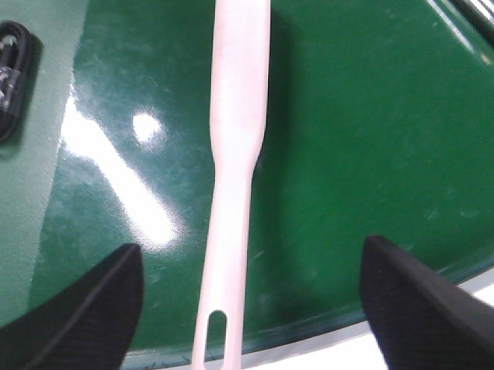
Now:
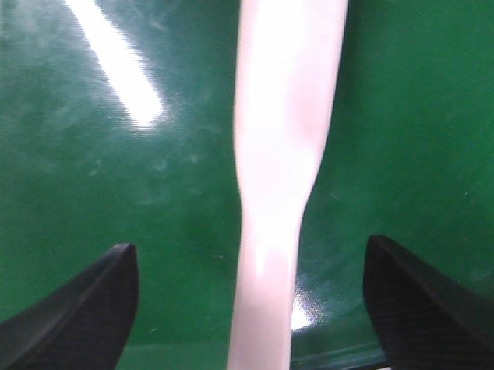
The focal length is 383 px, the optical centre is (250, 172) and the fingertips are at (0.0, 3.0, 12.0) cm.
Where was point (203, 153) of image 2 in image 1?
[195, 165]
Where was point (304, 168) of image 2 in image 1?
[249, 140]
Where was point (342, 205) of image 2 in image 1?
[293, 197]
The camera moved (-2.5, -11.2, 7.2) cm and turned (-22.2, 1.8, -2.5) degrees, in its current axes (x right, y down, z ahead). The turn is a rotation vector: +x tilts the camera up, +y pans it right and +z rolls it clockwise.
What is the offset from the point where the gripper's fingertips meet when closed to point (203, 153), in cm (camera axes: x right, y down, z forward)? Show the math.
Match in image 1: (195, 165)
Lens distortion: small
Corrected for the turn = (195, 165) rotated by (22.2, -1.8, 2.5) degrees = (181, 4)
Disparity in y = 4 - 153 = -149 px
Pixels from centre = 4 - 172 = -168 px
Depth = (focal length * move down - pixels from centre * move ahead) / disparity = (383 * (-11.2) - (-168) * 7.2) / (-149) = (-4289.6 - (-1209.6)) / (-149) = -3080 / (-149) = 20.7 cm
Right of the camera = (x - centre x) * depth / focal length = (203 - 250) * 20.7 / 383 = -2.5 cm
Down from the camera = (y - centre y) * depth / focal length = (153 - 172) * 20.7 / 383 = -1.0 cm
From the fingertips = (right, down, depth) - fingertips = (-2.5, -1.0, 20.7) - (0.0, 3.0, 12.0) = (-2.5, -4.0, 8.7) cm
Between the fingers? no
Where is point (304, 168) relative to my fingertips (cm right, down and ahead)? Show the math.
Match in image 1: (249, 140)
Lens distortion: small
Corrected for the turn = (249, 140) rotated by (22.2, -1.8, 2.5) degrees = (241, -23)
Disparity in y = -23 - 168 = -191 px
Pixels from centre = -23 - 172 = -195 px
Depth = (focal length * move down - pixels from centre * move ahead) / disparity = (383 * (-11.2) - (-195) * 7.2) / (-191) = (-4289.6 - (-1404)) / (-191) = -2885.6 / (-191) = 15.1 cm
Right of the camera = (x - centre x) * depth / focal length = (304 - 250) * 15.1 / 383 = 2.1 cm
Down from the camera = (y - centre y) * depth / focal length = (168 - 172) * 15.1 / 383 = -0.2 cm
From the fingertips = (right, down, depth) - fingertips = (2.1, -0.2, 15.1) - (0.0, 3.0, 12.0) = (2.1, -3.2, 3.1) cm
Between the fingers? no
